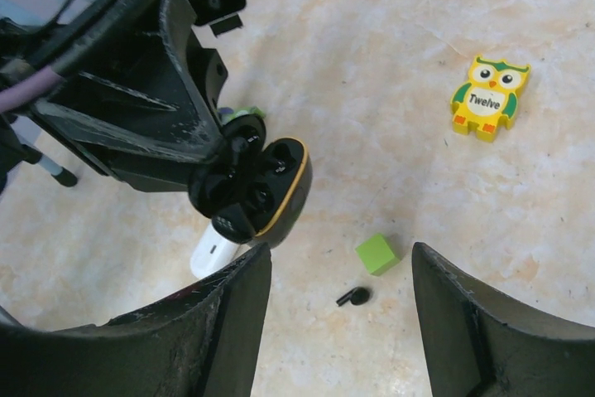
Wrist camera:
What distance separates the green cube from the camera? Answer: 287 millimetres
Q: lateral offset of the green cube from the end effector's fingertips. Answer: 26 millimetres right
